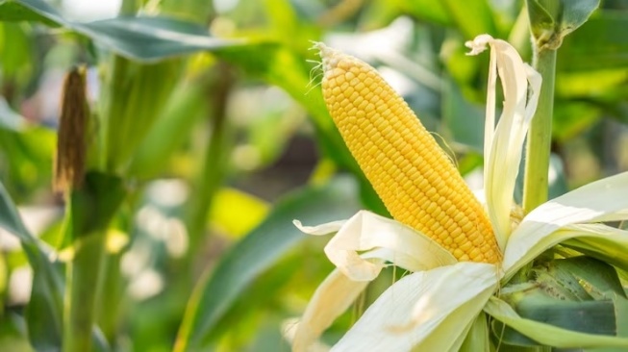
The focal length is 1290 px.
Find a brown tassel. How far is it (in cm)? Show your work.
Position in the image: (71, 133)
Edges: (66, 191), (77, 67)
Apparent span = sqrt((77 - 66)**2 + (191 - 67)**2) = 124 px
Actual span ~ 10.4 cm
Depth = focal length * actual span / apparent span = 1290 * 10.4 / 124 = 108.2 cm
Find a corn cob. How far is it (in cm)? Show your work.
Position in the image: (404, 159)
Edges: (315, 45), (492, 263)
Apparent span = sqrt((492 - 315)**2 + (263 - 45)**2) = 281 px
Actual span ~ 19.2 cm
Depth = focal length * actual span / apparent span = 1290 * 19.2 / 281 = 88.1 cm
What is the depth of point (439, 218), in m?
0.881
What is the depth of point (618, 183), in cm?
86.7
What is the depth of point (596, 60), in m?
1.303
